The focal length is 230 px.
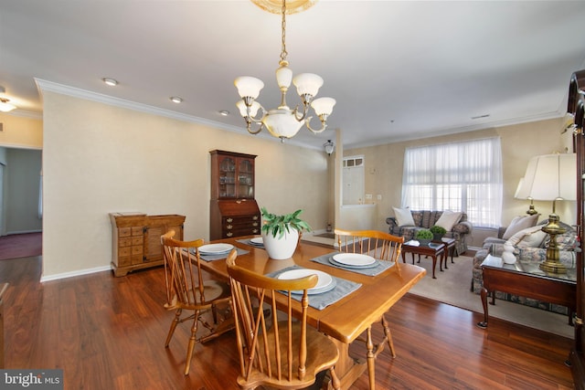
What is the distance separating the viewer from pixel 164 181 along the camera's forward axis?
4.06m

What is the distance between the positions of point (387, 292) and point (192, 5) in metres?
2.39

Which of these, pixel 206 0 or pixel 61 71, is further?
pixel 61 71

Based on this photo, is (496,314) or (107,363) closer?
(107,363)

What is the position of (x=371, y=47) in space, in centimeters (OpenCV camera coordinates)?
(78, -145, 229)

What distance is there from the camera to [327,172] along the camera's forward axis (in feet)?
23.9

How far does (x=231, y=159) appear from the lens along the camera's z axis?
184 inches

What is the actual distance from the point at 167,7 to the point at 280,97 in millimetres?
1838

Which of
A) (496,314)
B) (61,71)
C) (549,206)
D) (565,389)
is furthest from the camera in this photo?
(549,206)

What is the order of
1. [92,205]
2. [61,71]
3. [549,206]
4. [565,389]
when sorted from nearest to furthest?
[565,389] → [61,71] → [92,205] → [549,206]

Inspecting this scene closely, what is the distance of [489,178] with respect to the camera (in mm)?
4809

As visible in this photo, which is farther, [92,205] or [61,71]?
[92,205]

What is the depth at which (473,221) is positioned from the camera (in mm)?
4988

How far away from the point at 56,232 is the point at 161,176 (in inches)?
59.7

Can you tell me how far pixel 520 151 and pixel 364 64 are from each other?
413 centimetres

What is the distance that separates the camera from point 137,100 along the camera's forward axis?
361cm

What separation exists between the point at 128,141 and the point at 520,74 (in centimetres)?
549

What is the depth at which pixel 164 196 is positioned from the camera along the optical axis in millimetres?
4055

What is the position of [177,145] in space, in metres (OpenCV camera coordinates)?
(-2.07, -0.89, 4.19)

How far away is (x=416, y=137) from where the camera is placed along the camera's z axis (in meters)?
5.79

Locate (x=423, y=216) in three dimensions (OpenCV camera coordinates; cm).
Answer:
(299, 50, 529)

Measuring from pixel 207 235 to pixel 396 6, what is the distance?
439cm

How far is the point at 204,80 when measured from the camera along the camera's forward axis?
298 cm
